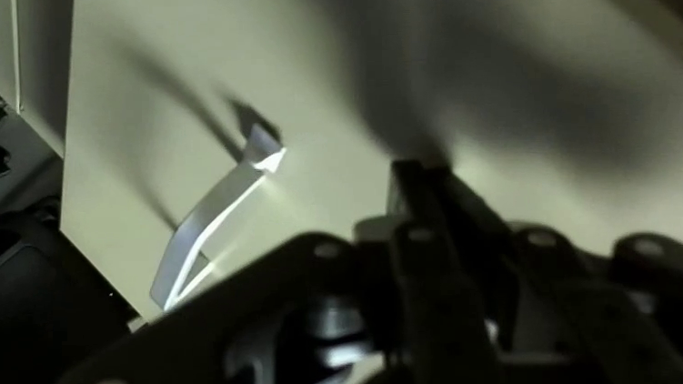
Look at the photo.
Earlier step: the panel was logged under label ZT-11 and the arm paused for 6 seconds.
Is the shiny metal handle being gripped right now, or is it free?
It is free.
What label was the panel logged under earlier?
The panel was logged under label ZT-11.
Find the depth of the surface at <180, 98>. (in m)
0.227
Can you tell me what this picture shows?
A dark mechanical gripper is close to a pale flat panel with a shiny metal handle, and shadows fall across the panel.
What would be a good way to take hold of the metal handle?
Grip across its raised middle bar.
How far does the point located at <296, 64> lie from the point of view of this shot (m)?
0.180
